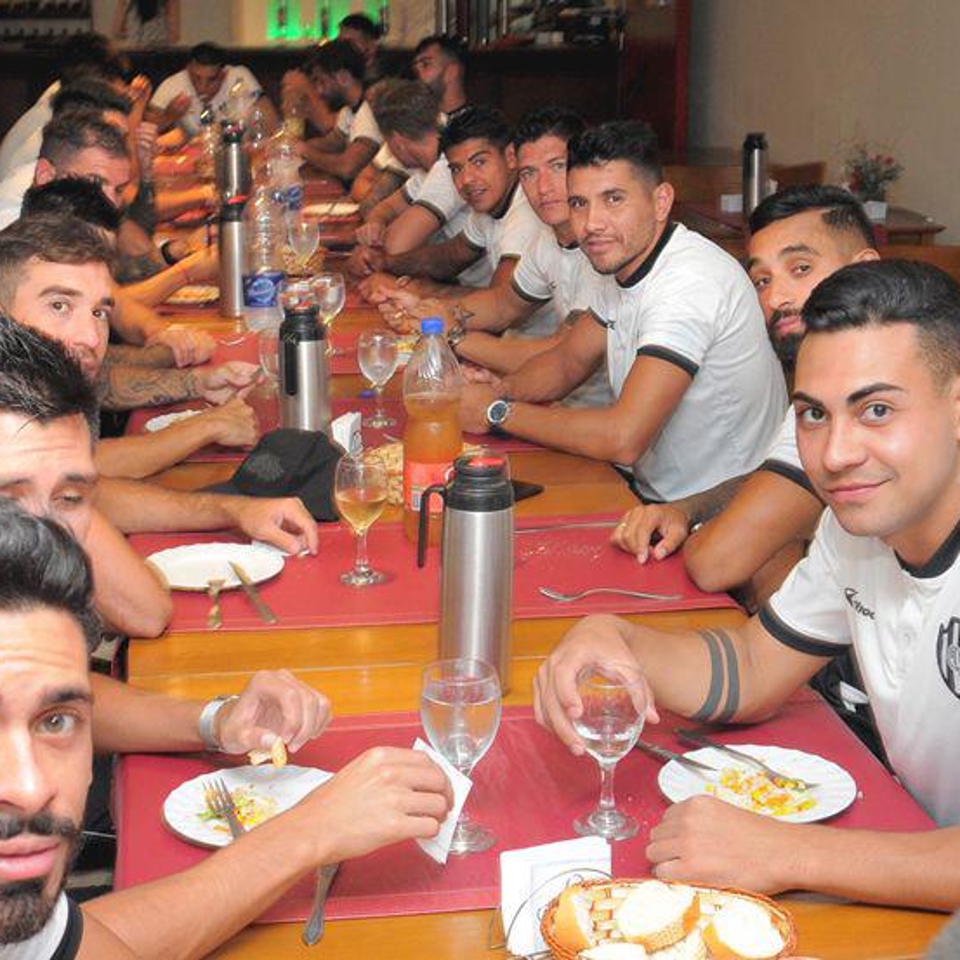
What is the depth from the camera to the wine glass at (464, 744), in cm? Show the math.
Edges: (461, 657), (461, 855)
Actual span across the line of sight: about 21.5 cm
Span in the image = 855 - 657 = 198 px
Focal length: about 1680 px
Distance = focal length * actual span / span in the image = 1680 * 21.5 / 198 = 182.4 cm
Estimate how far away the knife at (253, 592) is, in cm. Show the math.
Edges: (232, 561), (272, 623)
Actual span across the line of sight: about 11.4 cm
Span in the image = sqrt((272 - 232)^2 + (623 - 561)^2) = 74 px
Distance = focal length * actual span / span in the image = 1680 * 11.4 / 74 = 258.8 cm
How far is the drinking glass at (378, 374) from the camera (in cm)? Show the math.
Edges: (377, 330), (377, 429)
Actual span across the line of sight: about 21.6 cm
Span in the image = 429 - 330 = 99 px
Distance = focal length * actual span / span in the image = 1680 * 21.6 / 99 = 366.5 cm
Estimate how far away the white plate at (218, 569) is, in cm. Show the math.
Edges: (148, 562), (286, 557)
Actual span across the line of sight: about 22.6 cm
Span in the image = sqrt((286 - 148)^2 + (562 - 557)^2) = 138 px
Distance = focal length * actual span / span in the image = 1680 * 22.6 / 138 = 275.1 cm
